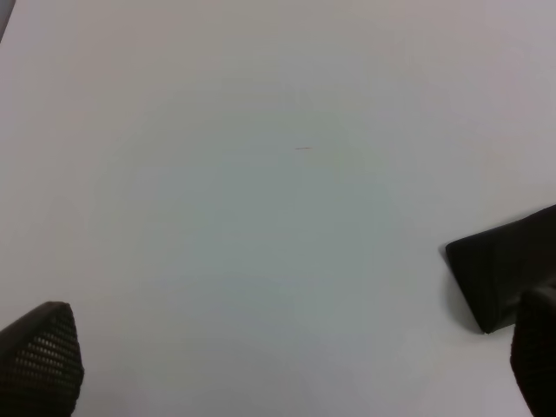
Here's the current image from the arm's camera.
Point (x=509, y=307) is 2.6 cm above the table.
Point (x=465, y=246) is 1.5 cm above the table.
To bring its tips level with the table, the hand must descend 23.7 cm.
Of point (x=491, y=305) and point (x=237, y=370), point (x=237, y=370) is lower.
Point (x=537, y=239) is 2.6 cm above the table.
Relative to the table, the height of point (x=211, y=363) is 0.0 cm.
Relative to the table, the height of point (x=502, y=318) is 2.1 cm.
